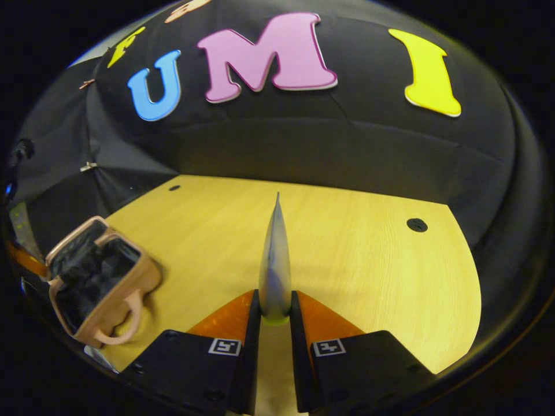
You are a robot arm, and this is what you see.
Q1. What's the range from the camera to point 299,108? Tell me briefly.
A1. The range from the camera to point 299,108 is 39.2 centimetres.

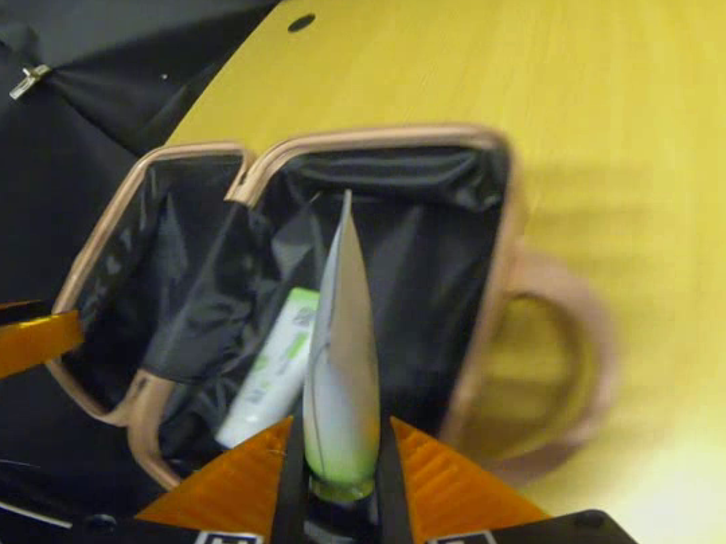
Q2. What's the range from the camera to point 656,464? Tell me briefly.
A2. The range from the camera to point 656,464 is 18.8 centimetres.

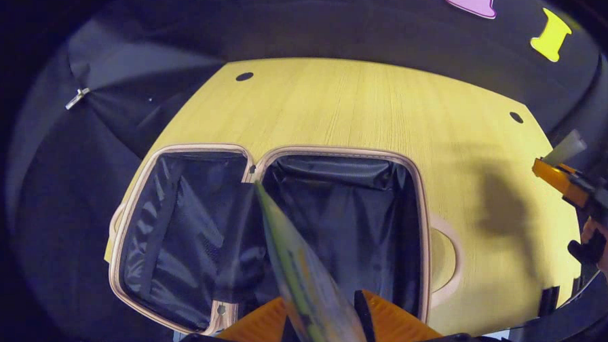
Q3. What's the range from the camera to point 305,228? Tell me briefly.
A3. The range from the camera to point 305,228 is 28.9 centimetres.

